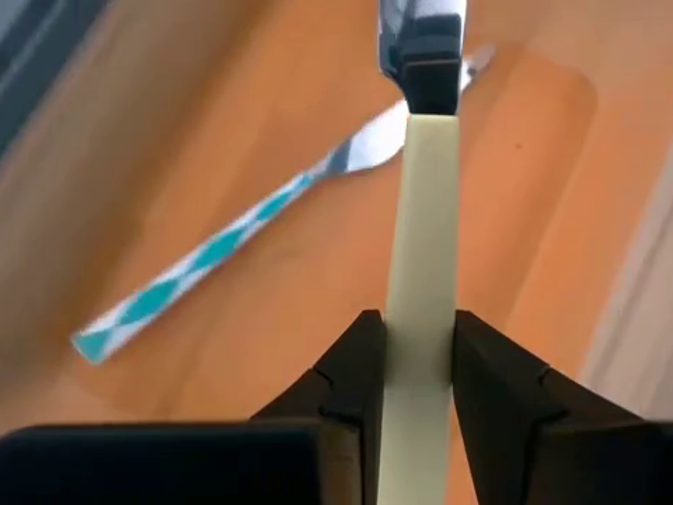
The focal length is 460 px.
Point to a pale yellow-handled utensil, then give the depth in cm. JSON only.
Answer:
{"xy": [422, 211], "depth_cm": 9.2}

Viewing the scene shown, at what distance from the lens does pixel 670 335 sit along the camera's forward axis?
0.602 feet

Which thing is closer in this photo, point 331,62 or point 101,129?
point 101,129

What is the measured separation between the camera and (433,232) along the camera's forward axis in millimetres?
92

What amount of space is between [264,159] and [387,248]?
0.070 meters

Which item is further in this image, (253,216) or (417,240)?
(253,216)

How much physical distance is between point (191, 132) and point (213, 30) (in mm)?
46

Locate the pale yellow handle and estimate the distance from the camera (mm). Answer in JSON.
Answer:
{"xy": [418, 303], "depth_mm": 92}

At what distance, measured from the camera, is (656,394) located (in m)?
0.180

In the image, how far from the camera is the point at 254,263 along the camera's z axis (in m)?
0.205

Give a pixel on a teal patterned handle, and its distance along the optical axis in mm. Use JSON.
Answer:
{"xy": [247, 232], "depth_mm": 200}

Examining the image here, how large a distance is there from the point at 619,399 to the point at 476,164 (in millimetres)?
119

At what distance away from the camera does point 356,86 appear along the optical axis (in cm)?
21.6

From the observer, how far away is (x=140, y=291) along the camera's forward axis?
0.640 ft

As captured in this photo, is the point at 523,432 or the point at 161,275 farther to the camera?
the point at 161,275

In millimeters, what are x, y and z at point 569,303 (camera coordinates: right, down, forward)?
(102, 22, 190)

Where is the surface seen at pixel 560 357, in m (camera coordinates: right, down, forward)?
(0.096, 0.045, 0.186)

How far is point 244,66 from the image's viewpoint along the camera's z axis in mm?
221

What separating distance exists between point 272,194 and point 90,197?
0.233ft

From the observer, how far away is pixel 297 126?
0.215 m
